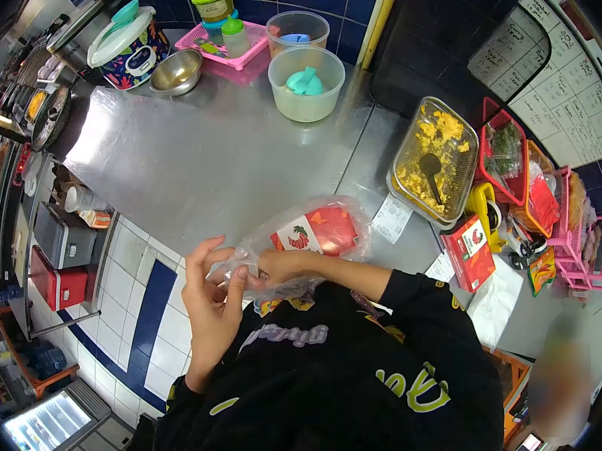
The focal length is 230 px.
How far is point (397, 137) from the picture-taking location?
22.43 inches

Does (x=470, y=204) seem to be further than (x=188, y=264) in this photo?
Yes

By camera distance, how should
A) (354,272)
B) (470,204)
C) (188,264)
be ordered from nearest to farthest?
(188,264) < (354,272) < (470,204)

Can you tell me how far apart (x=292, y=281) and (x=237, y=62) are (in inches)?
21.94

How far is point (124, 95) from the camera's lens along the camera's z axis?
0.53m

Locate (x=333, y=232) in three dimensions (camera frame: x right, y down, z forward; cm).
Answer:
(6.3, 1.4, 45.4)

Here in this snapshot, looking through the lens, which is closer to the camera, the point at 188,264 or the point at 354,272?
the point at 188,264

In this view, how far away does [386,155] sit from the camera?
1.829 ft

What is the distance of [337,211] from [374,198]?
0.13 meters

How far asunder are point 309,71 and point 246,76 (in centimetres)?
23.5

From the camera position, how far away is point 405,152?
1.617 ft

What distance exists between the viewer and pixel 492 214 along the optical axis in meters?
0.45

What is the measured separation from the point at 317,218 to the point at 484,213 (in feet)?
1.42

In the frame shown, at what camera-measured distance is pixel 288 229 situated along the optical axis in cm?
45.4

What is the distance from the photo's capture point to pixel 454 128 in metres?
0.48

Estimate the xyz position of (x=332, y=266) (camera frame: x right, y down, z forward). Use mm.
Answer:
(47, 61, 341)

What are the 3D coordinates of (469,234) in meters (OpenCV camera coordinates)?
(0.413, 0.023, 0.458)

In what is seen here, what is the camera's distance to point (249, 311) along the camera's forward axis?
1.414ft

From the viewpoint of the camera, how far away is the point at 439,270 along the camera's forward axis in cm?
51.3

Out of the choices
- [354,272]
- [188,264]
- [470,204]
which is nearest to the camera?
[188,264]

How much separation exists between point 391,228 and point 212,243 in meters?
0.42

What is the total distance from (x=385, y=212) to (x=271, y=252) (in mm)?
291
